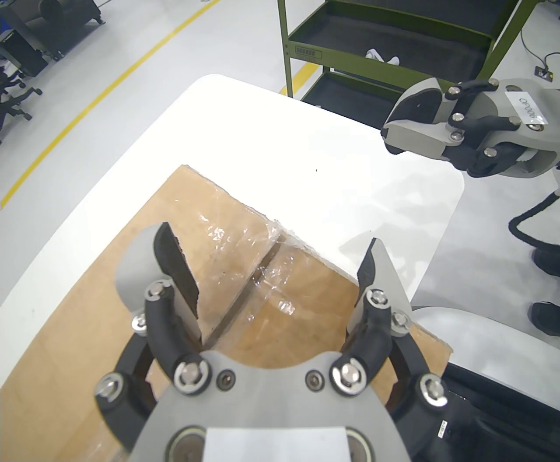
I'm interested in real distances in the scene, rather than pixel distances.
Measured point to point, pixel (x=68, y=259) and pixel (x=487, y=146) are 60.4 centimetres apart.
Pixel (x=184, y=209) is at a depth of 17.4 centimetres.
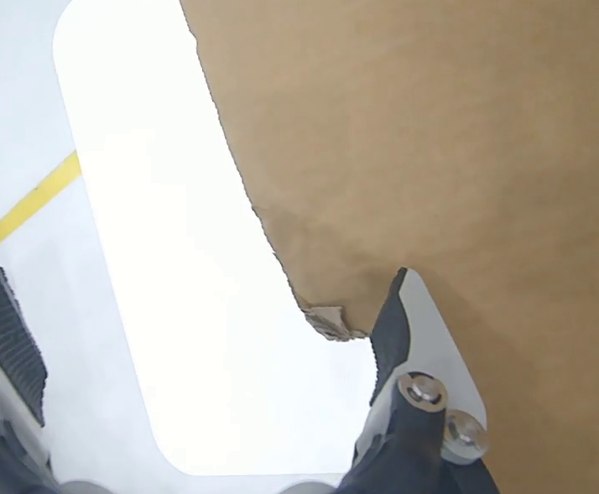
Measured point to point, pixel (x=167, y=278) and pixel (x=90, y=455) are 139.7 centimetres apart.
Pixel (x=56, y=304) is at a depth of 143.9 centimetres.
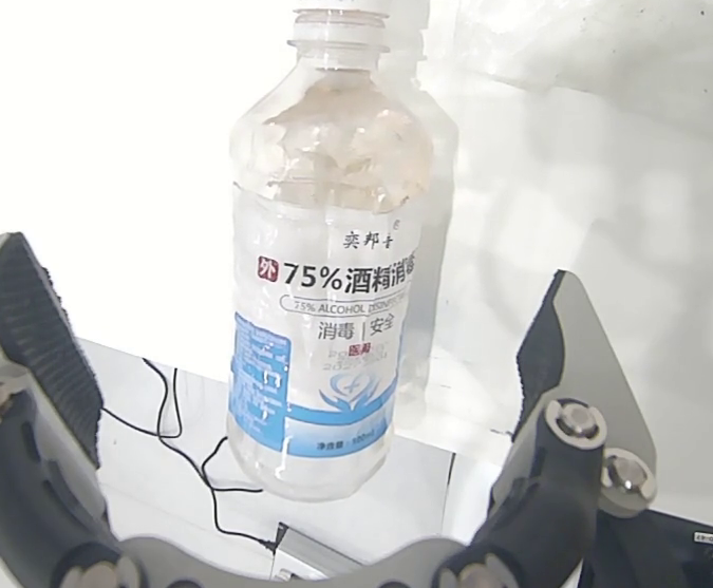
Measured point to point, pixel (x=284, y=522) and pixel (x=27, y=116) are 117.0 centimetres apart.
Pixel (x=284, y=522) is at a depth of 122.4 centimetres.
